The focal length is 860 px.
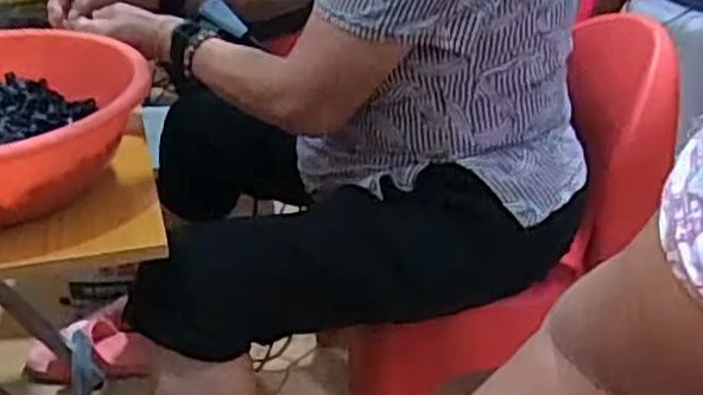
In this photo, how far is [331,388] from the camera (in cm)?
129.6

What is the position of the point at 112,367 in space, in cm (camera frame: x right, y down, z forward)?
(-37.3, 26.5, 128.9)

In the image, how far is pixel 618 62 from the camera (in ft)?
3.381

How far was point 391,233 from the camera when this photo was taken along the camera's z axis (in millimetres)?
918

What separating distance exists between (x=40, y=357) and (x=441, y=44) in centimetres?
89.3

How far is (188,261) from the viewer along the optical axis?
91.0 centimetres

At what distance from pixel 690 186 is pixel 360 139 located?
65.4cm

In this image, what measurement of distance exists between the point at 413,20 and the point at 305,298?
33.1 cm

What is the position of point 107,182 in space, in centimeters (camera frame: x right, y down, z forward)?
(-25.0, -1.6, 84.7)

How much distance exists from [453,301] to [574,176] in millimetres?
187

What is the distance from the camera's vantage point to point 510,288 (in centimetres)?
99.9

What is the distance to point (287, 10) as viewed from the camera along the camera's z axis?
1.167 m

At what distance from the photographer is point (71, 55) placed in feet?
3.110

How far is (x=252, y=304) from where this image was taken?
95.7cm

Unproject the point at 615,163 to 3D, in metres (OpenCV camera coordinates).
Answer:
(0.293, -0.038, 1.029)

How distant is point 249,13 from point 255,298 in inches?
16.60

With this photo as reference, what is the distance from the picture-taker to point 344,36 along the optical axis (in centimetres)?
82.8

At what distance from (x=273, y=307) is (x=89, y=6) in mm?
428
